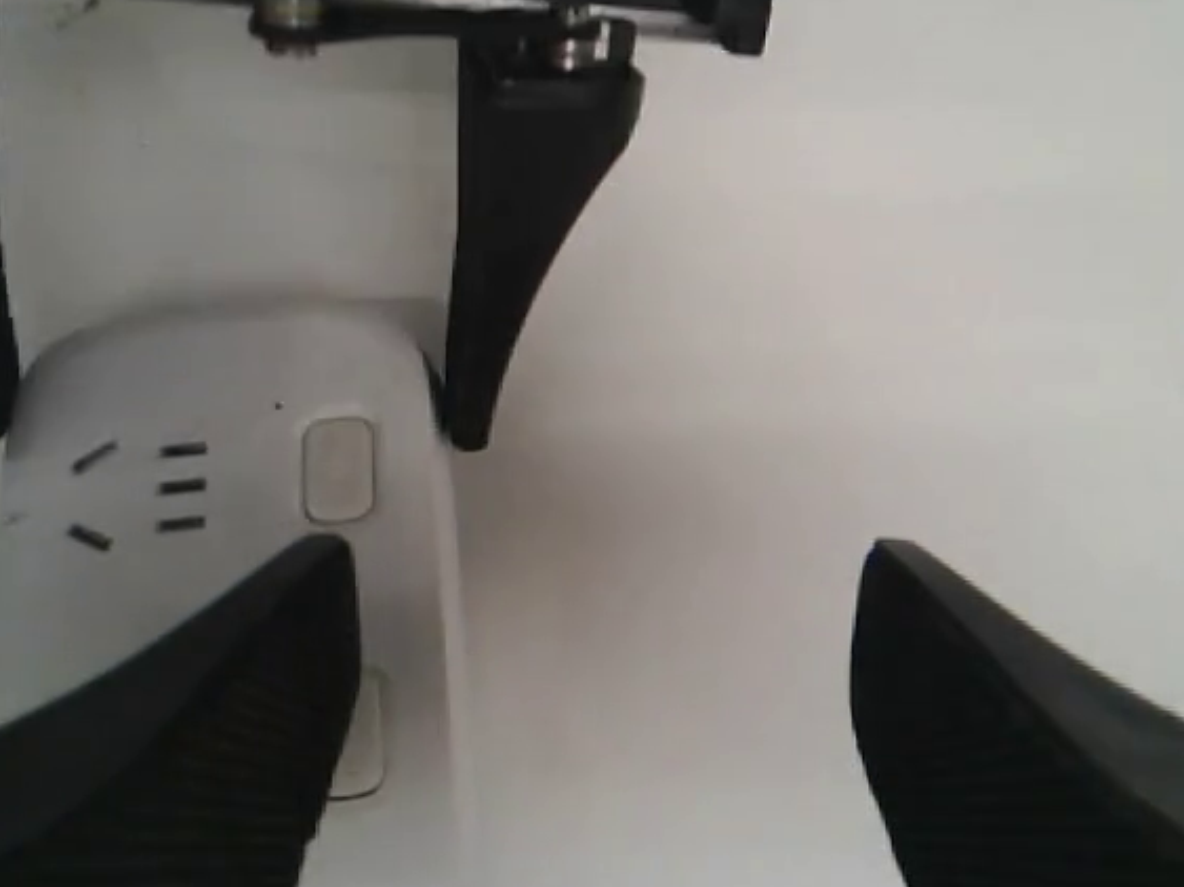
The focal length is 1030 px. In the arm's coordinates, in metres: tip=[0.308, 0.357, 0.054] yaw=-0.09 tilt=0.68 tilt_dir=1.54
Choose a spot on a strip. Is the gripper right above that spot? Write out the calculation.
Strip: at (196, 505)
Spot straight below the gripper: (609, 686)
Offset right in the picture ≈ -0.068 m
Offset up in the picture ≈ 0.026 m
Picture right, in the arm's axes = (cos(yaw), sin(yaw)) = (cos(-0.09), sin(-0.09)) = (0.996, -0.090)
Picture up, in the arm's axes = (-sin(yaw), cos(yaw)) = (0.090, 0.996)
Move = offset right × picture right + offset up × picture up = -0.068 × (0.996, -0.090) + 0.026 × (0.090, 0.996) = (-0.065, 0.032) m
Goal = tip + move = (0.308, 0.357) + (-0.065, 0.032) = (0.243, 0.389) m
Distance to move = √((-0.065)² + 0.032²) = 0.072 m
Lined up (within 0.02 m)? 0.072 ≥ 0.02, so no
